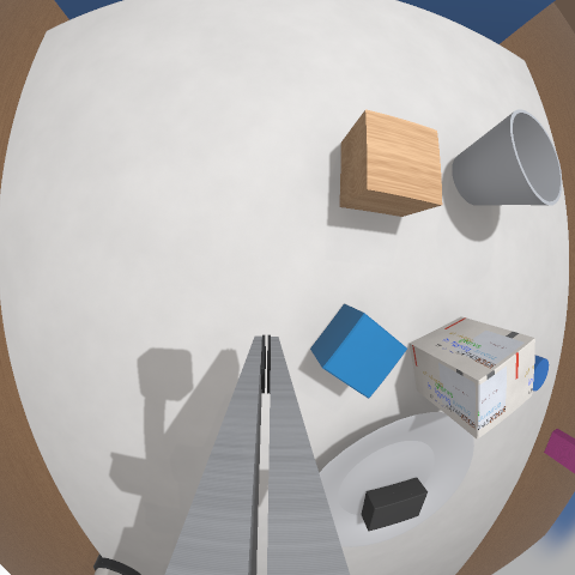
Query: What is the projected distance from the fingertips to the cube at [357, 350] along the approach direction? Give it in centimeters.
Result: 3.6 centimeters.
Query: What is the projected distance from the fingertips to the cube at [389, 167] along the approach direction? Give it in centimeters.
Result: 7.8 centimeters.
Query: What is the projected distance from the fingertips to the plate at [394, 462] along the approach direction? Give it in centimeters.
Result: 1.2 centimeters.
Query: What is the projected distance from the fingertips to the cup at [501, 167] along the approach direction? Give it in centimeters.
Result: 7.8 centimeters.
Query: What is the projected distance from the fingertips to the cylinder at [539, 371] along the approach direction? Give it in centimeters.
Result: 4.5 centimeters.
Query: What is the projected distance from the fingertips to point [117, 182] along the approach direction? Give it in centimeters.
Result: 12.2 centimeters.
